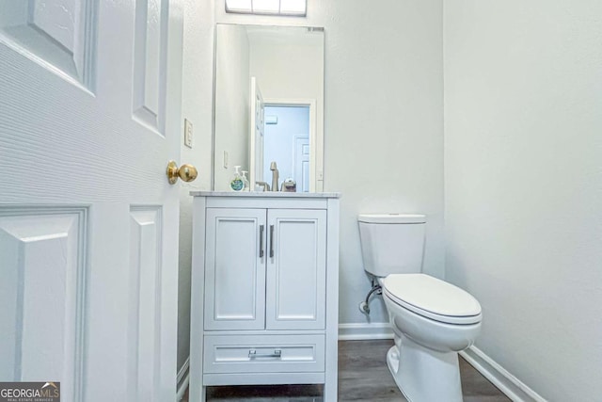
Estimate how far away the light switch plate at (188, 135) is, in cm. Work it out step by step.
Opposite edges: (188, 120), (188, 147)
Actual size ≈ 12.9 cm
Size in pixels = 147 - 120 = 27 px
Focal length ≈ 270 px
Depth = focal length × actual size / size in pixels = 270 × 12.9 / 27 = 129.0 cm
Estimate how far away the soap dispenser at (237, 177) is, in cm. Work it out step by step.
Opposite edges: (237, 165), (237, 191)
Actual size ≈ 13.8 cm
Size in pixels = 191 - 165 = 26 px
Depth = focal length × actual size / size in pixels = 270 × 13.8 / 26 = 143.3 cm
